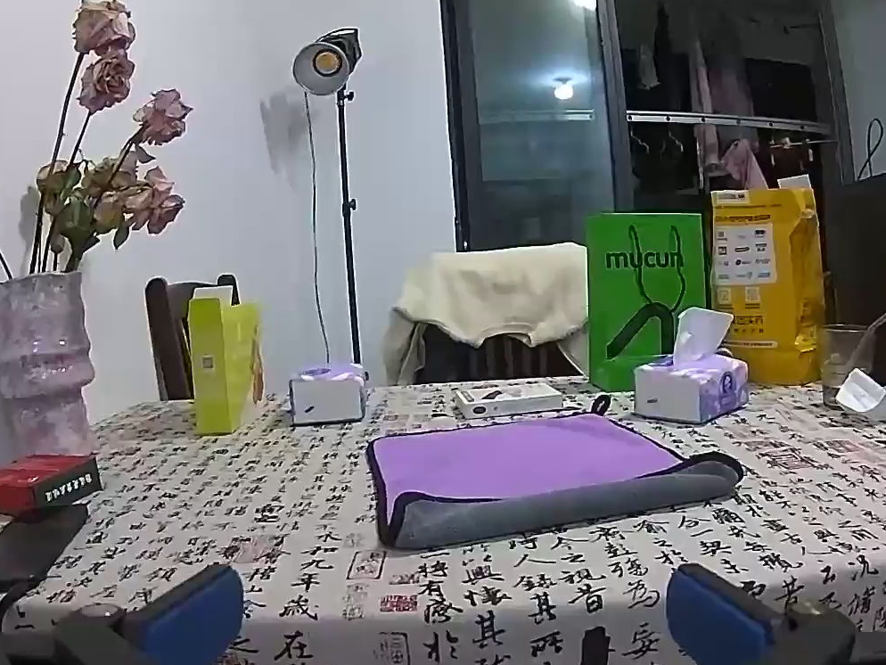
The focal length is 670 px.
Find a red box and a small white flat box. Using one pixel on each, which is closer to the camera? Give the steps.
Red box: pixel (35, 483), depth ≈ 54.1 cm
Small white flat box: pixel (510, 398), depth ≈ 89.2 cm
Depths: 54.1 < 89.2
Closer to the camera: red box
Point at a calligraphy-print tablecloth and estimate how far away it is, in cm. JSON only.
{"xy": [550, 633], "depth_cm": 37.3}
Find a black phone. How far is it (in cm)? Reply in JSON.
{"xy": [24, 548], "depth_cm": 44.4}
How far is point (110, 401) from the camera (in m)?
1.057
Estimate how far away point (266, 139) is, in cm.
200.3
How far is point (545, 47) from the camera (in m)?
2.339
